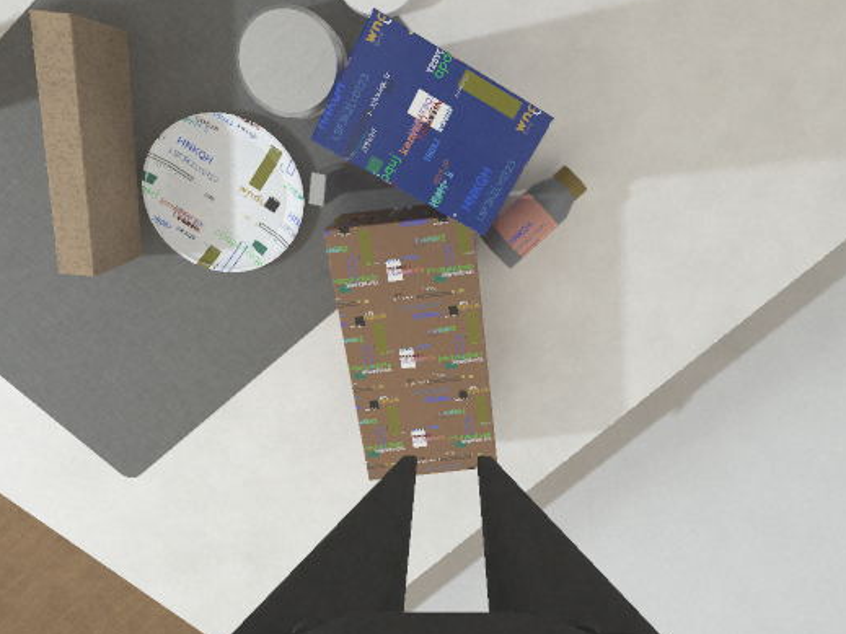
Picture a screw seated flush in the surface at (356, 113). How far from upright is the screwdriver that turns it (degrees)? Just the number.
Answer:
0
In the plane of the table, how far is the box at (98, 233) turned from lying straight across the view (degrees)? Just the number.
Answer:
85
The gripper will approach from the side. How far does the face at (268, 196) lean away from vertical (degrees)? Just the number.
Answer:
90
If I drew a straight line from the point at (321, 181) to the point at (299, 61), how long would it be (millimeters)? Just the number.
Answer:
104
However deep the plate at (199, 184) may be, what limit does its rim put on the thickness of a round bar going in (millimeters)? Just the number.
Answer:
137
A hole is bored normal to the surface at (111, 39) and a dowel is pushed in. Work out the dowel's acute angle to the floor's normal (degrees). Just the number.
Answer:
90
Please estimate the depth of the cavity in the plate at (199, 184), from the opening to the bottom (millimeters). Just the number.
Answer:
8
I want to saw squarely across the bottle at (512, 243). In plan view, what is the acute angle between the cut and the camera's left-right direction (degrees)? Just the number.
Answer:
41
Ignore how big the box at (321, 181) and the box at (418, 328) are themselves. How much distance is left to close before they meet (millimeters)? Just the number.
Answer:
19
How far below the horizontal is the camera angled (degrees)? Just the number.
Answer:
69
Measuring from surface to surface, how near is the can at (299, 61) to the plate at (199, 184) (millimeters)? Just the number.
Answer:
18
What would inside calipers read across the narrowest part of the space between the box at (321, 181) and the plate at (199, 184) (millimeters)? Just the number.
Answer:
21
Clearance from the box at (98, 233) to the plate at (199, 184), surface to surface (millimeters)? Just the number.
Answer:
9
